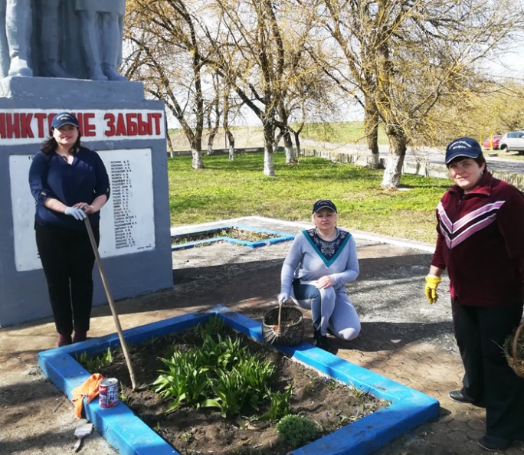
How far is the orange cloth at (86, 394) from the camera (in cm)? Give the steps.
Edge pixels: (101, 374), (74, 414)
Actual size ≈ 29.6 cm
Size in the image = √((101 − 74)² + (414 − 374)²) = 48 px
Focal length ≈ 530 px
Distance = focal length × actual size ÷ size in the image = 530 × 29.6 ÷ 48 = 326.8 cm
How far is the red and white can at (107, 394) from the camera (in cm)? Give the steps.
Edge pixels: (108, 377), (108, 408)
Actual size ≈ 17.7 cm
Size in the image = 408 − 377 = 31 px
Distance = focal length × actual size ÷ size in the image = 530 × 17.7 ÷ 31 = 302.6 cm
